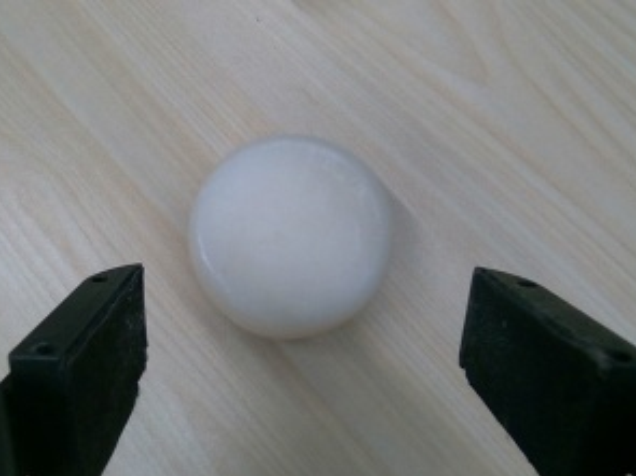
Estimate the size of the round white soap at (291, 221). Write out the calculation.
Real size ≈ 6.3 cm
Edge pixels: (291, 136), (291, 337)
Size in pixels = 337 − 136 = 201 px
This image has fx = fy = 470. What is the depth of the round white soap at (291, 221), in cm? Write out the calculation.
Distance = focal length × real size / size in pixels = 470 × 6.3 / 201 = 14.7 cm
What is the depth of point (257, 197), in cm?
14.5
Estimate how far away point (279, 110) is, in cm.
18.5
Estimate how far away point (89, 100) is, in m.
0.189
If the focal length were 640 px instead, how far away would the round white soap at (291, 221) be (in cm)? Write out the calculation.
Distance = focal length × real size / size in pixels = 640 × 6.3 / 201 = 20.1 cm
